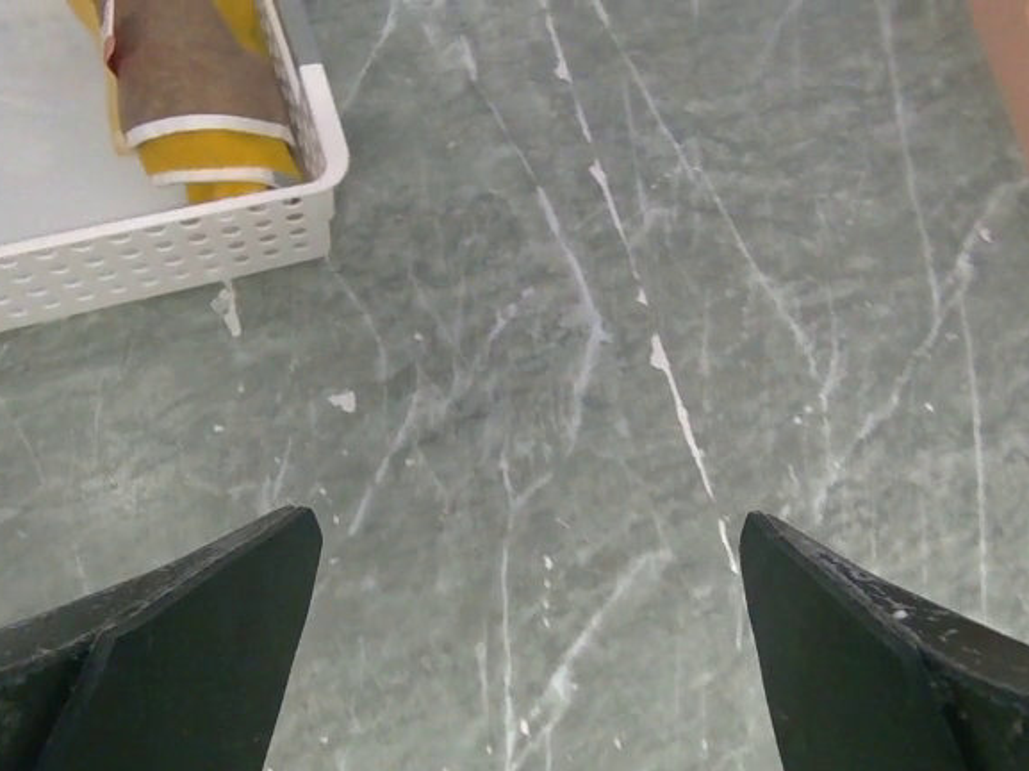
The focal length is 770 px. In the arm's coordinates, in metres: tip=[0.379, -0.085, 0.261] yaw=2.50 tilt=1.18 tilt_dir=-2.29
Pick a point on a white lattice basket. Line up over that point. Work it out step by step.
White lattice basket: at (22, 209)
Where the gripper would land: (445, 603)
Gap right in the image ~ -0.226 m
Gap up in the image ~ 0.187 m
Image right, in the arm's axes = (cos(yaw), sin(yaw)) = (cos(2.50), sin(2.50)) = (-0.801, 0.598)
Image up, in the arm's axes = (-sin(yaw), cos(yaw)) = (-0.598, -0.801)
Move = gap right * image right + gap up * image up = -0.226 * (-0.801, 0.598) + 0.187 * (-0.598, -0.801) = (0.069, -0.285) m
Target = tip + move = (0.379, -0.085) + (0.069, -0.285) = (0.448, -0.370) m
Length of the move = sqrt(0.069**2 + (-0.285)**2) = 0.293 m
Lined up before moving (within 0.02 m)? 0.293 >= 0.02, so no
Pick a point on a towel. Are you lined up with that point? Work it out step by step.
Towel: at (195, 97)
Where the gripper would land: (445, 603)
Gap right in the image ~ -0.133 m
Gap up in the image ~ 0.221 m
Image right, in the arm's axes = (cos(yaw), sin(yaw)) = (cos(2.50), sin(2.50)) = (-0.801, 0.598)
Image up, in the arm's axes = (-sin(yaw), cos(yaw)) = (-0.598, -0.801)
Move = gap right * image right + gap up * image up = -0.133 * (-0.801, 0.598) + 0.221 * (-0.598, -0.801) = (-0.026, -0.257) m
Target = tip + move = (0.379, -0.085) + (-0.026, -0.257) = (0.353, -0.342) m
Length of the move = sqrt((-0.026)**2 + (-0.257)**2) = 0.258 m
Lined up (within 0.02 m)? 0.258 >= 0.02, so no
